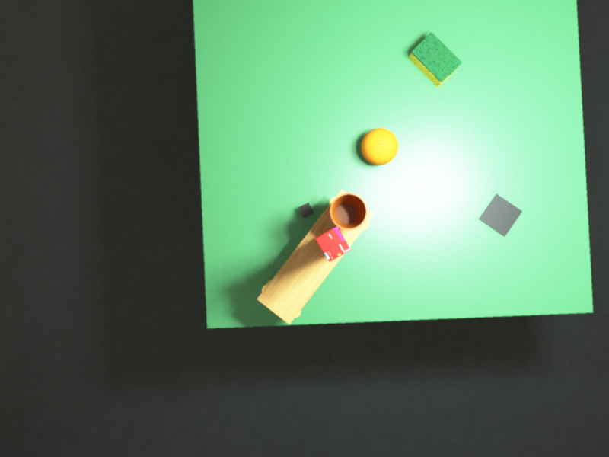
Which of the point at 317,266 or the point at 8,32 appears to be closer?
the point at 317,266

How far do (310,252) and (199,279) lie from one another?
83.6 centimetres

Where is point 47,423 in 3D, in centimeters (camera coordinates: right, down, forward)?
(-90.3, 68.4, 170.9)

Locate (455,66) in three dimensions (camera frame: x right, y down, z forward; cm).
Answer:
(31.9, -34.2, 102.6)

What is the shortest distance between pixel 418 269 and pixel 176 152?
40.02 inches

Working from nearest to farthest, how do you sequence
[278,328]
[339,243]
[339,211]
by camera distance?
[339,243]
[339,211]
[278,328]

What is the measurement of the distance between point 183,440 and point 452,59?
1.48 meters

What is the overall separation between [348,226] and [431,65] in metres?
0.40

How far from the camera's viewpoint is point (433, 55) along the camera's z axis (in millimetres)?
1028

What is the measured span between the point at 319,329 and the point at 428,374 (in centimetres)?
40.5

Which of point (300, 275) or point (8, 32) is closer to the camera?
point (300, 275)

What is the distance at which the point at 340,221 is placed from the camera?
96.3cm

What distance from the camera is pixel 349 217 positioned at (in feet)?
3.16

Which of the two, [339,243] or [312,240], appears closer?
[339,243]

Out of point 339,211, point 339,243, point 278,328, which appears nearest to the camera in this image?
point 339,243

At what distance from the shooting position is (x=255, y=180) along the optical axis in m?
1.07

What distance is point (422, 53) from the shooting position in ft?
3.38

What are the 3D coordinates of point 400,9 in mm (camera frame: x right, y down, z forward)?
(212, -482, 1070)

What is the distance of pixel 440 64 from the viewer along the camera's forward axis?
3.371 ft

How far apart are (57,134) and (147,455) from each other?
3.839 feet

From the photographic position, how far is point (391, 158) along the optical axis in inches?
39.94

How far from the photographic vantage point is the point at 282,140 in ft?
3.52

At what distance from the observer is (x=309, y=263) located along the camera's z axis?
3.176 feet
